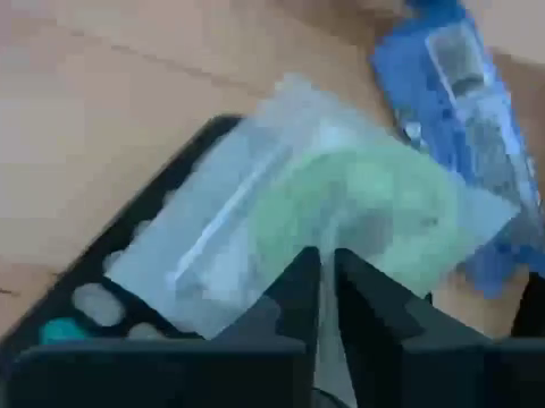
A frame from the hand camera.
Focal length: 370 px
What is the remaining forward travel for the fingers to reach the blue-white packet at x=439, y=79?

6.6 cm

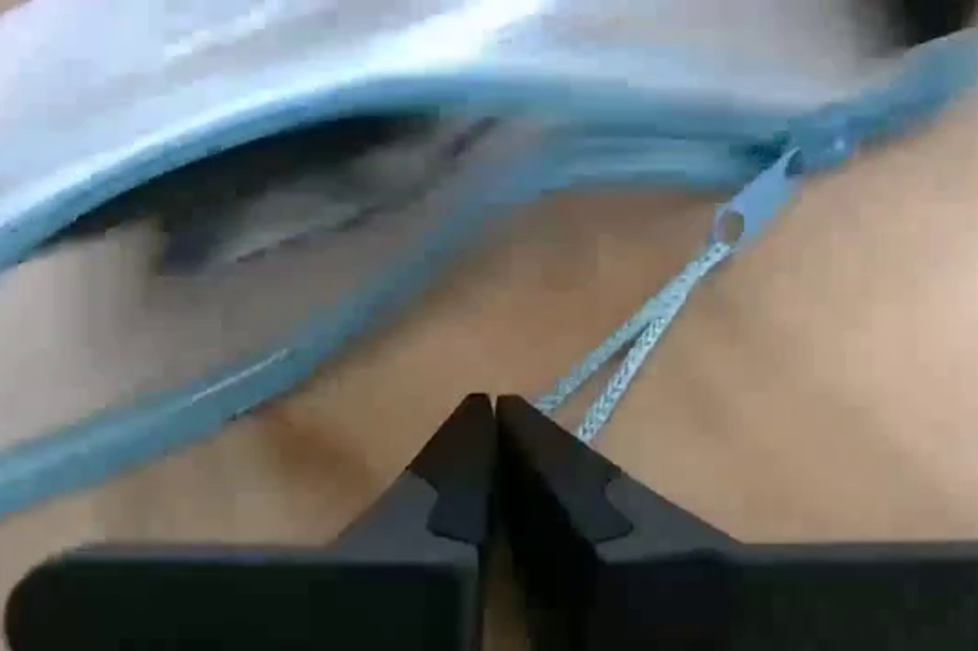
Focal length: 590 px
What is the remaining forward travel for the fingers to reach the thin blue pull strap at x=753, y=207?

2.1 cm

